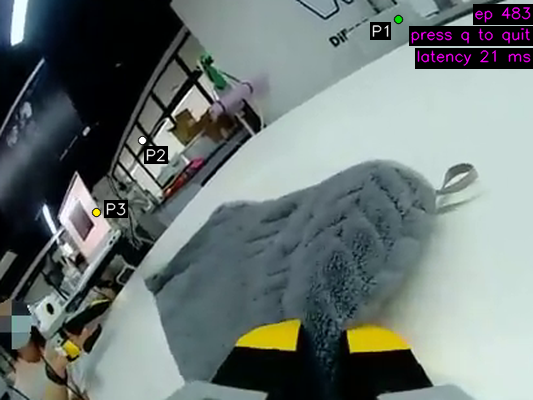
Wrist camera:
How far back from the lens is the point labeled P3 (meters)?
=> 0.78 meters.
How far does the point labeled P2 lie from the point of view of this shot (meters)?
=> 5.52 meters.
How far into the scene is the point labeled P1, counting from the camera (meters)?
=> 1.11 meters.
